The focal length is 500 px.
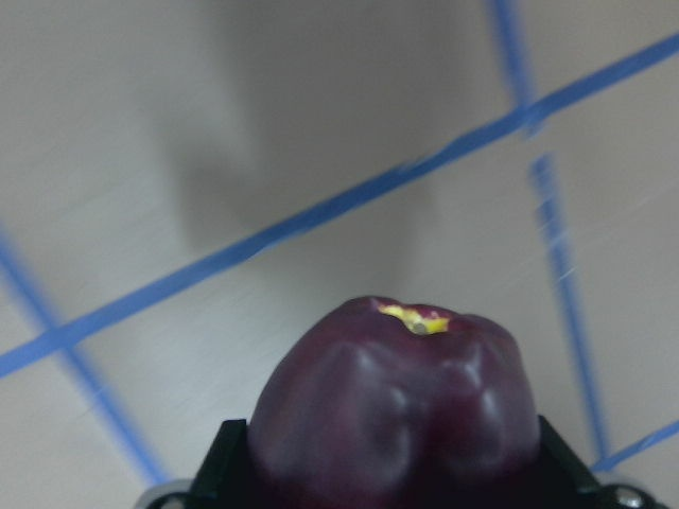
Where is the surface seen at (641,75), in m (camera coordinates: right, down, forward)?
(0.143, -0.087, 0.241)

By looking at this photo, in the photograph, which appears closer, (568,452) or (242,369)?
(568,452)

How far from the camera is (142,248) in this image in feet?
0.749

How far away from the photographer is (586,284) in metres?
0.283

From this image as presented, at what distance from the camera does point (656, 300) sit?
0.297 metres

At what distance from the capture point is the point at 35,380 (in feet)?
0.797

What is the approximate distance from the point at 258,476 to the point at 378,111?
159 millimetres

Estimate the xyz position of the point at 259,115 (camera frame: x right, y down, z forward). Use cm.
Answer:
(-3.8, -6.0, 21.5)

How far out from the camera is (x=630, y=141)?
0.830 feet

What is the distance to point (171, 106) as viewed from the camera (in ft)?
0.681

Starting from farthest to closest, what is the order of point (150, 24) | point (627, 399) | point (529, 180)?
1. point (627, 399)
2. point (529, 180)
3. point (150, 24)

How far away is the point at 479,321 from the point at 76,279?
18.1 centimetres

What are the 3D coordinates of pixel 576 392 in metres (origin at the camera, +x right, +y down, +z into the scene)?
(0.145, 0.088, 0.314)

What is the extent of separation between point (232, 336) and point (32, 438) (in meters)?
0.117

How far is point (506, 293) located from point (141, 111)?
0.669 ft

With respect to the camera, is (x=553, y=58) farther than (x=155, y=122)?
Yes

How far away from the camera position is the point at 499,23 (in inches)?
8.62

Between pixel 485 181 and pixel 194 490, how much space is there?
192mm

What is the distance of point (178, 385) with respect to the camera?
259 mm

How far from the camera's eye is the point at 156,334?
24.6 centimetres

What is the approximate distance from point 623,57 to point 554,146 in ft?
0.166

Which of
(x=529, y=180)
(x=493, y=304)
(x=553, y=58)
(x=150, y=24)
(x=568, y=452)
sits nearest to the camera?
(x=568, y=452)

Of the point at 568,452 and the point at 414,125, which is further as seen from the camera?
the point at 414,125
